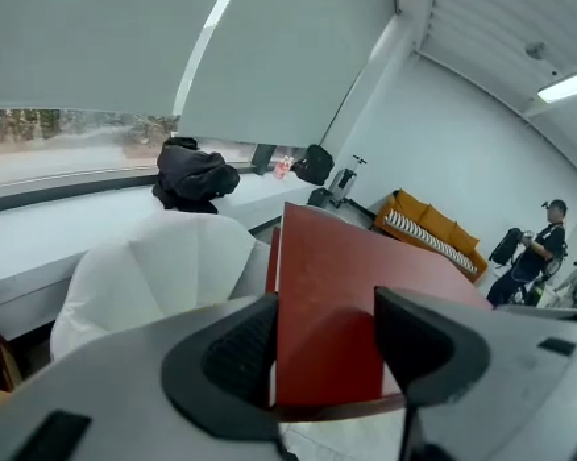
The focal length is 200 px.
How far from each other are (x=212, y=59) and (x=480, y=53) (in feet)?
10.368

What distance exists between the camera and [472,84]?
165.3 cm

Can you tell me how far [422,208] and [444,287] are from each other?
3.054m

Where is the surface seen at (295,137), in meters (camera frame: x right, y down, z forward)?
(0.045, -0.780, 1.555)

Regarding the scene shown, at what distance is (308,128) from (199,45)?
1256 mm

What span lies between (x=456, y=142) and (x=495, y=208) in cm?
125.7

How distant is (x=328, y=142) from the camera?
209.4cm

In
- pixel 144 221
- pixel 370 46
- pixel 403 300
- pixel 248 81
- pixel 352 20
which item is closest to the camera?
pixel 403 300

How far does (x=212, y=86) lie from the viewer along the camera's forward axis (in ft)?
2.298

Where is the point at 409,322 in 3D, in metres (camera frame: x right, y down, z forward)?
(0.046, 0.039, 0.069)

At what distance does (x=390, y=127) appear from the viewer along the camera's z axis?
2464 millimetres

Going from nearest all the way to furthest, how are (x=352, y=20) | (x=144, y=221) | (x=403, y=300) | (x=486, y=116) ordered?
1. (x=403, y=300)
2. (x=144, y=221)
3. (x=352, y=20)
4. (x=486, y=116)

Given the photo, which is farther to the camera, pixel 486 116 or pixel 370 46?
pixel 486 116

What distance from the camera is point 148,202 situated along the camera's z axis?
31.51 inches

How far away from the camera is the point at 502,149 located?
5.765ft

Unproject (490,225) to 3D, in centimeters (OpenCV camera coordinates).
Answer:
(314.8, 7.0, 219.3)

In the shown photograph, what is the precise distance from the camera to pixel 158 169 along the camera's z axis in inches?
36.00

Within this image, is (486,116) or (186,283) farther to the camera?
(486,116)

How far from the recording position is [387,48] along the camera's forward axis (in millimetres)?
1417

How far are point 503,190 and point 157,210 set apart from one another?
13.135ft

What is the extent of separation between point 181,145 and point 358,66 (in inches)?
73.52

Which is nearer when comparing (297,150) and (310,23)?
(310,23)

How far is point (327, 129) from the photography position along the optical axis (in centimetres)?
201.6
